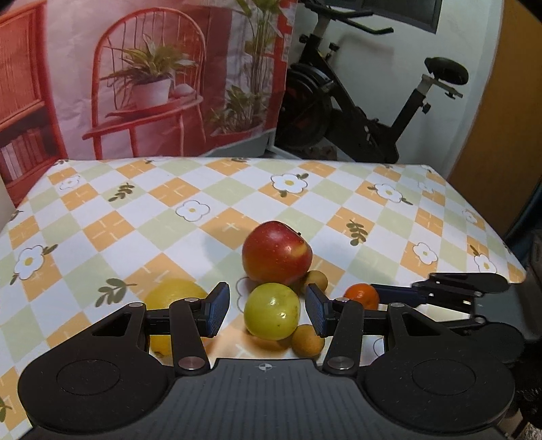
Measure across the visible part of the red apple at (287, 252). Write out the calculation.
Physical size ~ 5.9 cm
Edges: (242, 249), (312, 255)
Apparent size = sqrt((312 - 242)**2 + (255 - 249)**2) = 70 px
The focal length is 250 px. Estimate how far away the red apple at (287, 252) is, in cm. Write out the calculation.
Distance = focal length * physical size / apparent size = 250 * 5.9 / 70 = 21.1 cm
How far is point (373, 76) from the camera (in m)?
1.113
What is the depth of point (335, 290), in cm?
24.8
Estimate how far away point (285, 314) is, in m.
0.184
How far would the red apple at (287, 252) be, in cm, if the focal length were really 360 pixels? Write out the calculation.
Distance = focal length * physical size / apparent size = 360 * 5.9 / 70 = 30.3 cm
